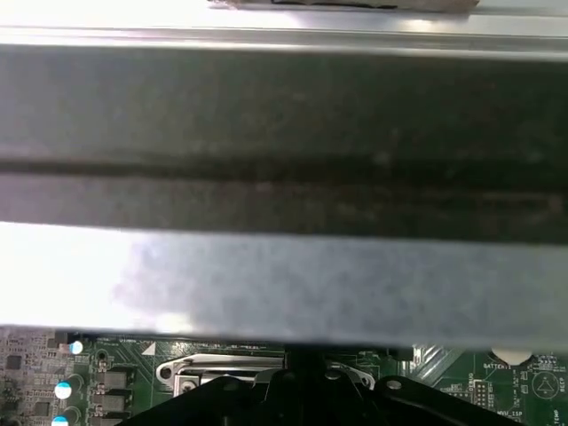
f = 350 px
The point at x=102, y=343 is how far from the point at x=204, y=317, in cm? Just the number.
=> 9.5
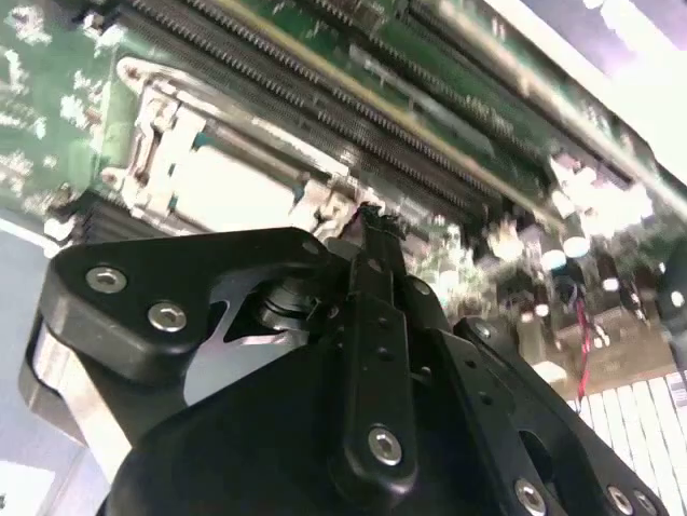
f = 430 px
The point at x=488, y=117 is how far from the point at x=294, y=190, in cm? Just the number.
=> 7.0
